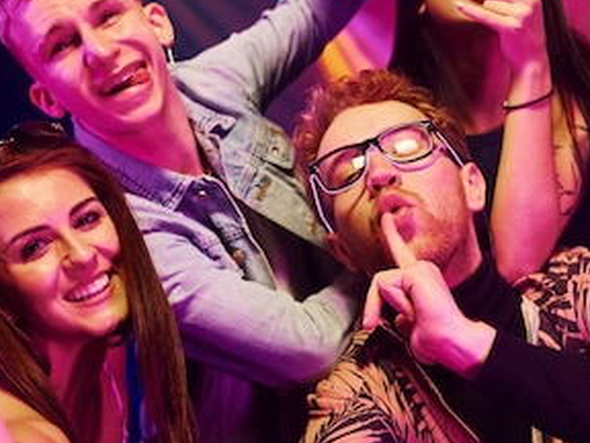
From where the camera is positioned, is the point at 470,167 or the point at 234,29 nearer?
the point at 470,167

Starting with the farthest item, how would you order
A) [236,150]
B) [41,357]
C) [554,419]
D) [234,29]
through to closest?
[234,29] > [236,150] > [41,357] > [554,419]

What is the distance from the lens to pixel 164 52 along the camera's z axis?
285 cm

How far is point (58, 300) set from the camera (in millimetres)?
2250

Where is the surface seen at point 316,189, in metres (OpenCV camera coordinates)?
(0.05, -0.07, 2.53)

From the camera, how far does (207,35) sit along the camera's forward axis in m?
4.40

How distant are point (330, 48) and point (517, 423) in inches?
100

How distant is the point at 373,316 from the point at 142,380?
1.75ft

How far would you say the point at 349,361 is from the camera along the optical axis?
2.32 meters

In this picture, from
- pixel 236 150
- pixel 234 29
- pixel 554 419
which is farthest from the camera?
pixel 234 29

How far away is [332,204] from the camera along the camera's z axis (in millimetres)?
2476

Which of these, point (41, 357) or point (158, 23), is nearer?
point (41, 357)

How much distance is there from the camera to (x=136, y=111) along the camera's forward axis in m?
2.57

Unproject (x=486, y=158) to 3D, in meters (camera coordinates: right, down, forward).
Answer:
(0.49, -0.16, 2.83)

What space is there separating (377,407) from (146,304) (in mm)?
509

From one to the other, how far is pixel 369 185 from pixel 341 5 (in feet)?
2.71

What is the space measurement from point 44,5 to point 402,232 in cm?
99

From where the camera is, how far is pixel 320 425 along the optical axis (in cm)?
220

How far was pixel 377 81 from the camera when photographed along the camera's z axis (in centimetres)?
262

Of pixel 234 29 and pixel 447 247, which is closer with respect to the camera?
pixel 447 247

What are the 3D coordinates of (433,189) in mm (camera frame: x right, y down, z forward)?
(293, -67, 2372)

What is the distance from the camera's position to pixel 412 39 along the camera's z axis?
310 cm

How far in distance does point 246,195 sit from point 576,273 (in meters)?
0.82
